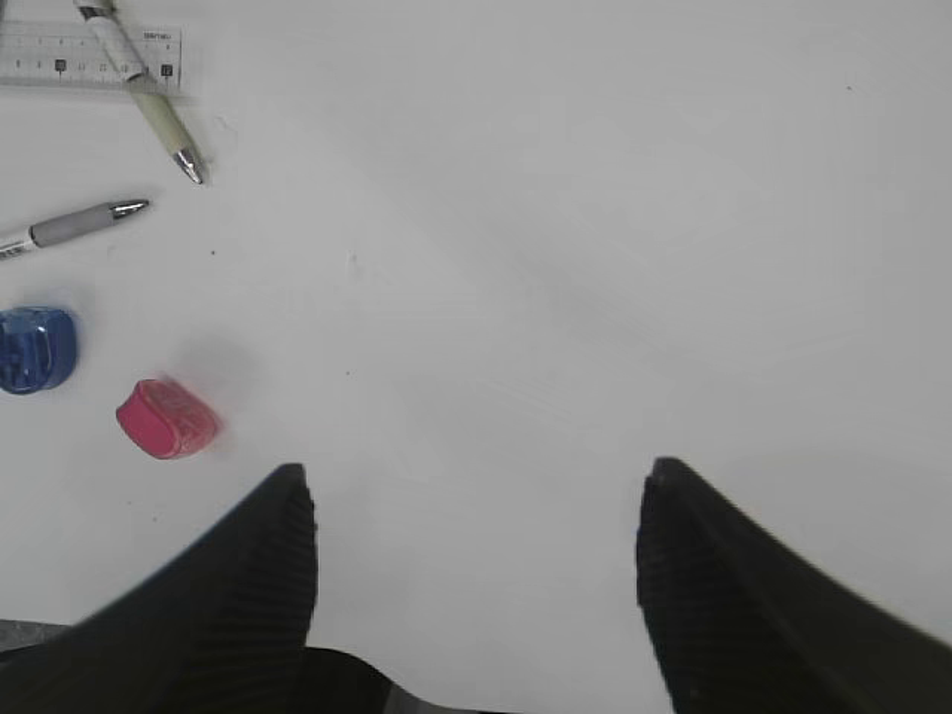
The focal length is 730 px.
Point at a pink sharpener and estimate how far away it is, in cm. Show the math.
Pixel: (167, 418)
Opposite edges: (132, 394), (202, 448)
Span in the image = sqrt((202 - 132)^2 + (448 - 394)^2) = 88 px
Real span: about 4.0 cm
Depth = focal length * real span / span in the image = 730 * 4.0 / 88 = 33.2 cm
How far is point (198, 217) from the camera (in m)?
0.35
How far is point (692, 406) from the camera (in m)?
0.34
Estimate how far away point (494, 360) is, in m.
0.35
